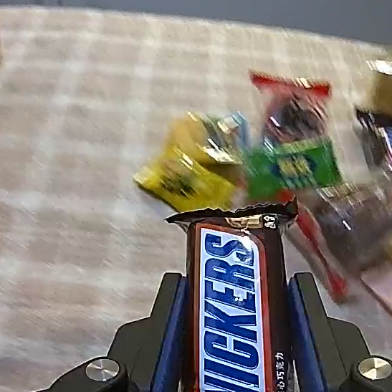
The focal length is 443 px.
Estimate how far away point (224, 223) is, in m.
0.12
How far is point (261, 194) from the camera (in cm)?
21.3
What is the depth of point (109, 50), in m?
0.30
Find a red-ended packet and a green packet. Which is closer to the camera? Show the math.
Red-ended packet: pixel (292, 108), depth ≈ 24.0 cm
Green packet: pixel (292, 166), depth ≈ 21.6 cm
Comparison: 21.6 < 24.0
Answer: green packet
